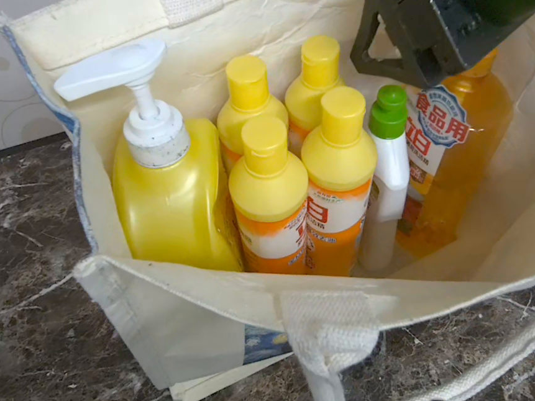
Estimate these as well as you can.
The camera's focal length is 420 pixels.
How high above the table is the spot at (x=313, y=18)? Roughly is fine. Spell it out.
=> Twenty-four centimetres
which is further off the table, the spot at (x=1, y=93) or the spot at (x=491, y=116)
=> The spot at (x=491, y=116)
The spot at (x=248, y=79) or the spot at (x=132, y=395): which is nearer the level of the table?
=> The spot at (x=132, y=395)
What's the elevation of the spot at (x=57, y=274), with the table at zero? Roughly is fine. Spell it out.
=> Zero centimetres
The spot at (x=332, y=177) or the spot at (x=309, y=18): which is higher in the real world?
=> The spot at (x=309, y=18)
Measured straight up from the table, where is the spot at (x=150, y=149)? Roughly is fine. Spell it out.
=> Twenty-four centimetres
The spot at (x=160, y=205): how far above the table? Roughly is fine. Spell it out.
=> Twenty-one centimetres
